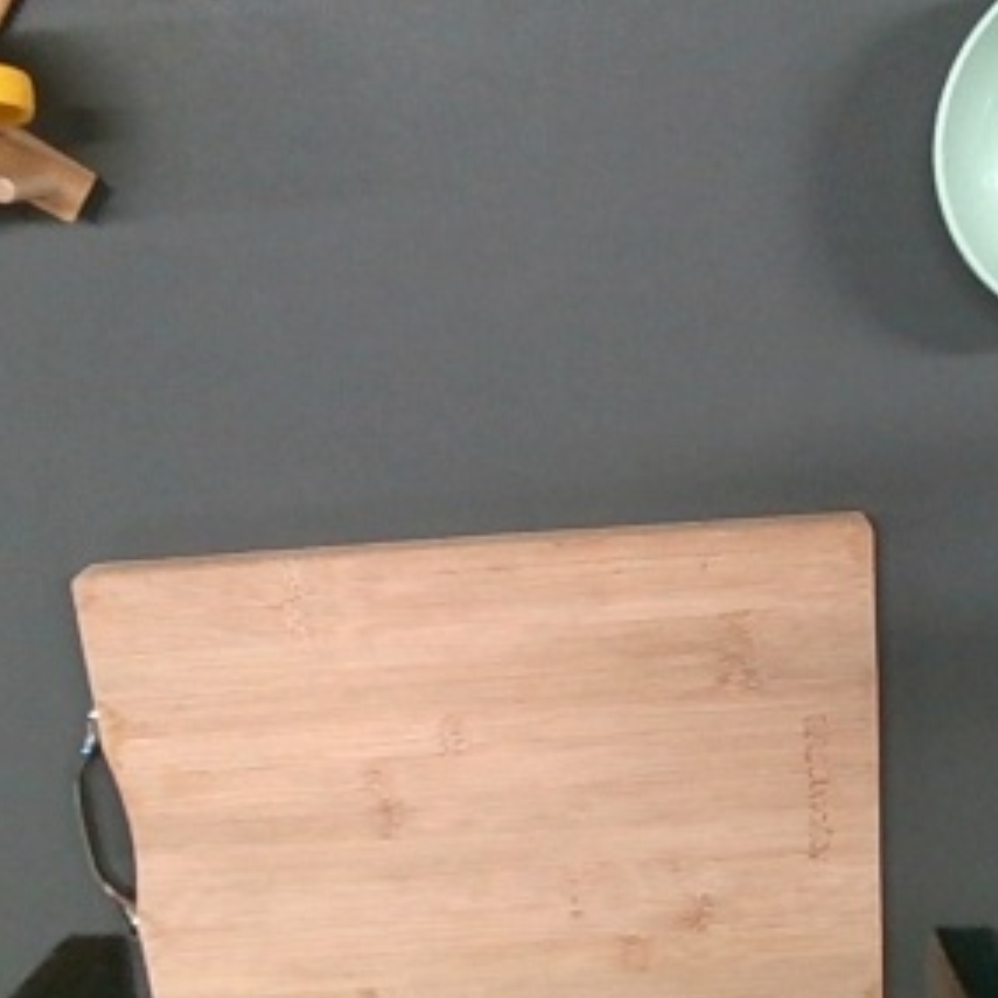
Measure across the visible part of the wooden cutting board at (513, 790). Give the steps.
True span ≈ 32.4 cm
Edge pixels: (128, 816), (876, 766)
Span in pixels = sqrt((876 - 128)^2 + (816 - 766)^2) = 750 px
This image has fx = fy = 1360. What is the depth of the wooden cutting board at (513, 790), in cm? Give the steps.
Depth = focal length * true span / span in pixels = 1360 * 32.4 / 750 = 58.8 cm
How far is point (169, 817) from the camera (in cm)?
58.8
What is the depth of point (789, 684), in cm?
57.0
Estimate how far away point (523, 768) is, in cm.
58.0
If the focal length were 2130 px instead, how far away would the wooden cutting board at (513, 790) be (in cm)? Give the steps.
Depth = focal length * true span / span in pixels = 2130 * 32.4 / 750 = 92.0 cm
